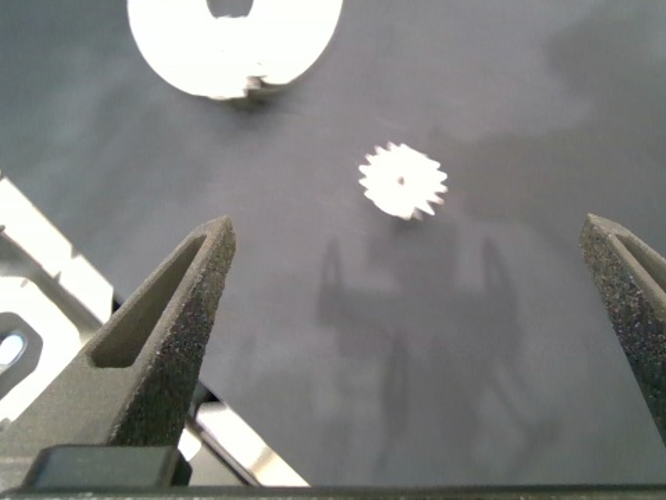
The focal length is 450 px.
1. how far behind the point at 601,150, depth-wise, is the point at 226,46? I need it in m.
approximately 0.043m
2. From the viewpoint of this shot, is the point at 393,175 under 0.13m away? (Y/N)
N
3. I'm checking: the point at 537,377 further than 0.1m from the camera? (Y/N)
Y
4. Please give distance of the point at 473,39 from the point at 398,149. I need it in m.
approximately 0.087m
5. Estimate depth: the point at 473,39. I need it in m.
approximately 0.279m
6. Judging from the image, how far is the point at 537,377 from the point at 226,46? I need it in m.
approximately 0.303m
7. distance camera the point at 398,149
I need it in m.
approximately 0.274m
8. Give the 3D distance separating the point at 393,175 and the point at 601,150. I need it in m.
approximately 0.131m
